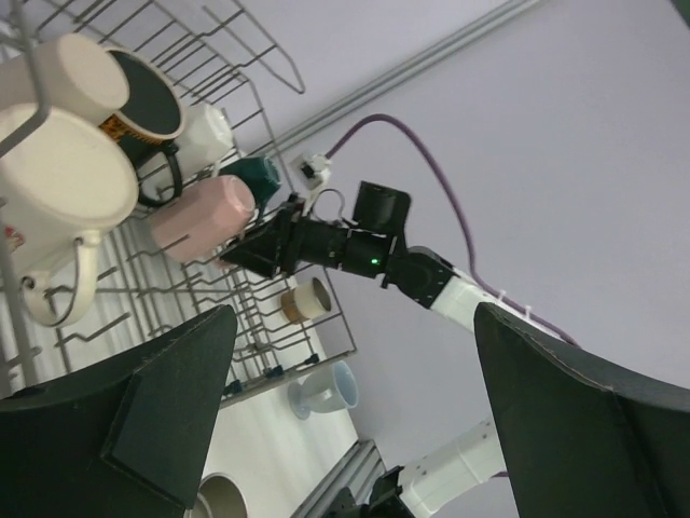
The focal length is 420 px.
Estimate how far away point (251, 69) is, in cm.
77.2
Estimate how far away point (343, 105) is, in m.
0.990
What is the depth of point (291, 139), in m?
1.033
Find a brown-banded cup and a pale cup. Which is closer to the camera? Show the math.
Brown-banded cup: at (304, 301), depth ≈ 80.0 cm
Pale cup: at (325, 392), depth ≈ 67.8 cm
Compare the depths: 67.8 < 80.0
Answer: pale cup
